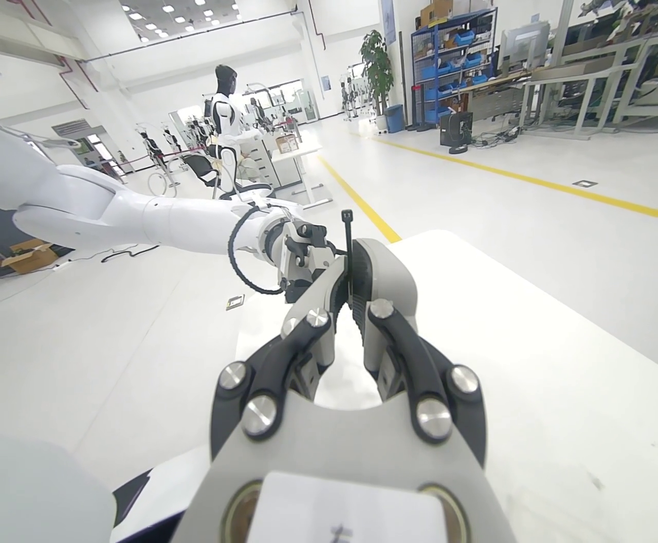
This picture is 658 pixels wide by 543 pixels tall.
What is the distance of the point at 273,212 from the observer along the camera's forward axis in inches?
12.61

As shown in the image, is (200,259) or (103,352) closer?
(103,352)

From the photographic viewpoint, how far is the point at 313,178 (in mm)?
3763

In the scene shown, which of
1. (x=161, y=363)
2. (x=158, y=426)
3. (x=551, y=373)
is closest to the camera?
(x=551, y=373)

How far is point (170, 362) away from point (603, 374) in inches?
74.57

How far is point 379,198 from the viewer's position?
262.9 cm

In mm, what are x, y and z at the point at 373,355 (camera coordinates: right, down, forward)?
(10, 40, 90)

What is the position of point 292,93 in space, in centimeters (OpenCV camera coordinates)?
(-144.3, -412.6, 588.6)

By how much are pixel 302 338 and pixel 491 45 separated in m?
5.67

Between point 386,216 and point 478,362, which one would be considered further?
point 386,216

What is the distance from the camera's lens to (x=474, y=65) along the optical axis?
12.584ft

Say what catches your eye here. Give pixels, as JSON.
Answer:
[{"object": "zip tie", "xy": [348, 227]}]

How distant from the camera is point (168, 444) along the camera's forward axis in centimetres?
104.7

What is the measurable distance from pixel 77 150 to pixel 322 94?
209.64 inches

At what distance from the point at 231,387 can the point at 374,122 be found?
6419 millimetres

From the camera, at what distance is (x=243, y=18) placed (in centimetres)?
515.4

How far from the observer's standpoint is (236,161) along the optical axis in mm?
2646

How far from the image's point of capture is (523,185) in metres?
2.11
